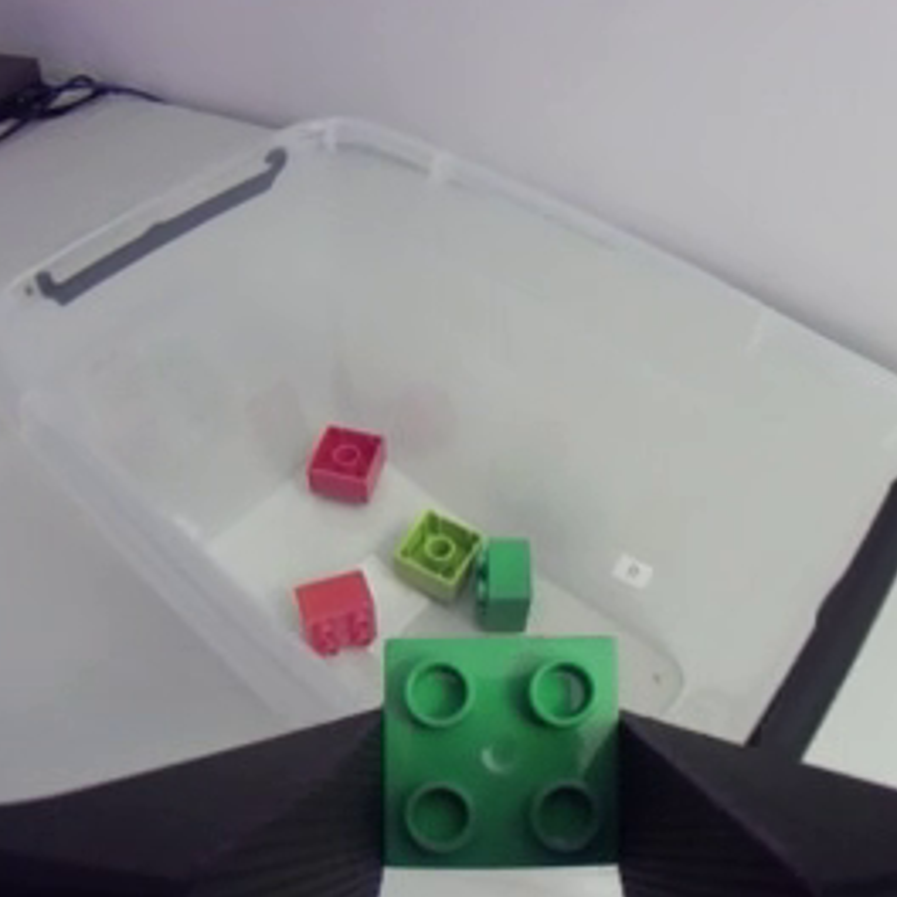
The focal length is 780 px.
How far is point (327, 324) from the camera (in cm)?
36.5
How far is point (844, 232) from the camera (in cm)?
47.1
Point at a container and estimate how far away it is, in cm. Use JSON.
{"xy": [137, 276], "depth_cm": 26.8}
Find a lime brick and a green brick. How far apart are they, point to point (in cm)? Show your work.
Lime brick: pixel (443, 548), depth ≈ 36.3 cm
Green brick: pixel (501, 745), depth ≈ 9.4 cm
Difference across the image ≈ 3.5 cm
Depth difference = 36.3 - 9.4 = 26.9 cm
Distance = sqrt(difference across the image^2 + depth difference^2) = sqrt(3.5^2 + 26.9^2) = 27.1 cm
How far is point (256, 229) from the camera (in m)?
0.30
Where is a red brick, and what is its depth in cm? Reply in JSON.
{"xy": [348, 463], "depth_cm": 38.4}
